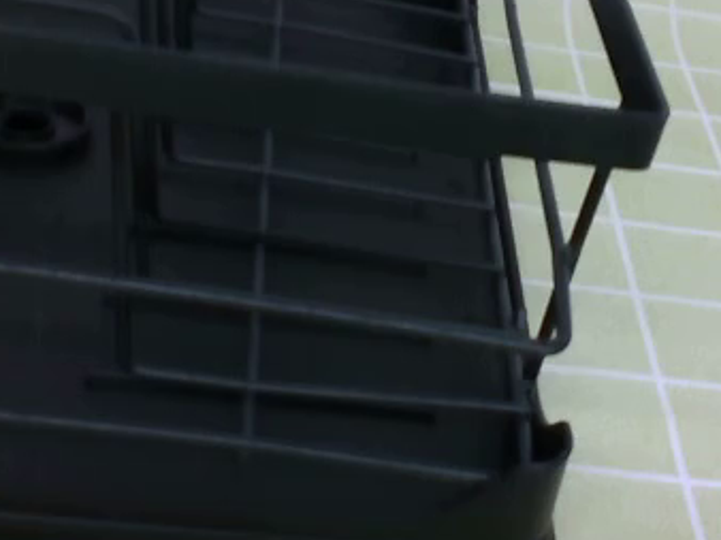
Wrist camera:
**What's the distance to the spot at pixel 65,455 from the camera position? Report lengths in cm. A rough figure will do. Leave out the unit.**
29

**What's the distance to the spot at pixel 404,45 from the camera position? Report lengths in cm. A rough figure will do. Leave out the unit.**
46

**What's the distance to the spot at pixel 50,54 from the camera position? Report lengths in cm. A rough figure will do. Leave out the unit.**
22

**What's the distance to the spot at pixel 190,340 from the camera position? Report lengths in cm. A rough figure will do. Leave out the unit.**
33

**What's the distance to the spot at pixel 444,220 from the camera position? Report lengths in cm. A rough figure will do. Leave out the unit.**
39

**What's the distance to the spot at pixel 205,489 from the camera position? Report lengths in cm. A rough figure will do. Leave out the unit.**
29

**What depth does the camera see the spot at pixel 489,378 at? Report lengths in cm. A rough figure will do. Leave out the unit.**
34

**What is the true 3D distance from the spot at pixel 190,340 to the spot at pixel 205,489? Report lengths in cm. A rough figure will do. Leave out the unit.**
5

